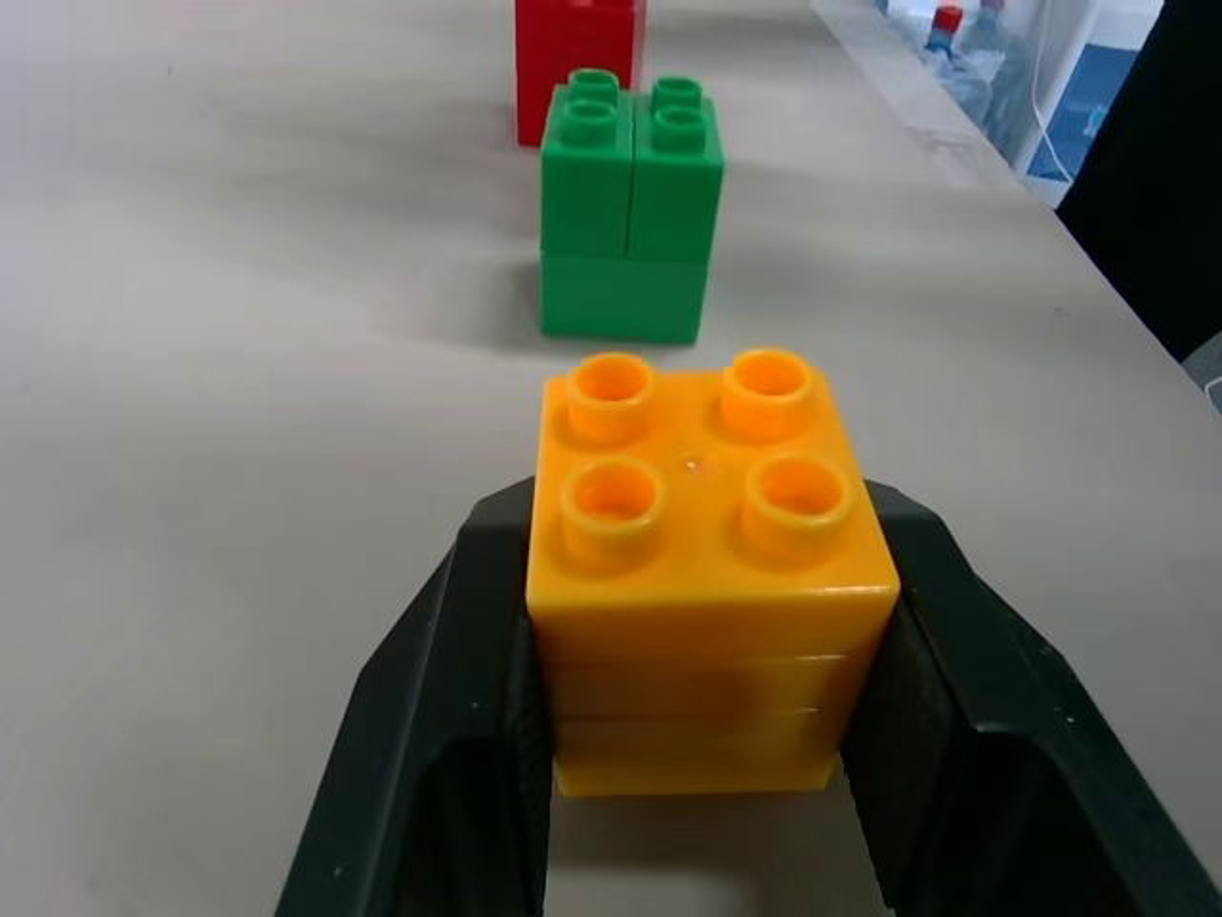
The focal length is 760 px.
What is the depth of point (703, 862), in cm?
7.4
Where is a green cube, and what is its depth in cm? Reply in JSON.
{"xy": [592, 297], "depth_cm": 14.0}
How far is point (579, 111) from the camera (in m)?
0.133
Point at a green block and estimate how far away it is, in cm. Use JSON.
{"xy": [587, 138], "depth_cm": 12.6}
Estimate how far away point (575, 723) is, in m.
0.075
